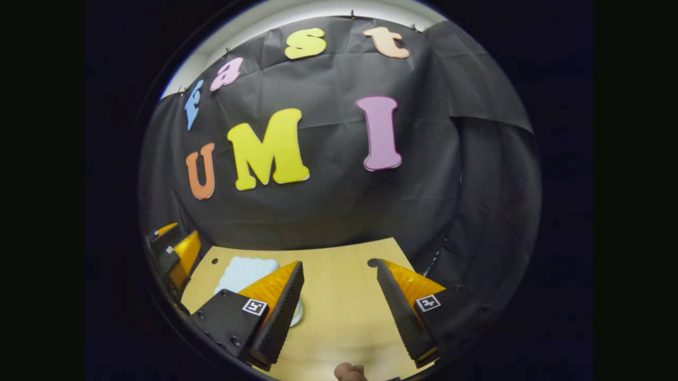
<question>Can you tell me whether the spot at x=399, y=270 or the spot at x=205, y=264 is closer to the camera?</question>
<answer>the spot at x=399, y=270</answer>
<question>Of the two, the spot at x=189, y=206 and the spot at x=306, y=153, which one is farther back?</question>
<answer>the spot at x=189, y=206</answer>
<question>Please compute the straight-line distance between the spot at x=189, y=206 and the spot at x=408, y=84. No need to be exact. Spell it out.</question>
<answer>one thousand two hundred eighty-eight millimetres</answer>
<question>distance camera the spot at x=429, y=264
No need to be exact. Spell it out.</question>
<answer>nine hundred thirty-nine millimetres</answer>
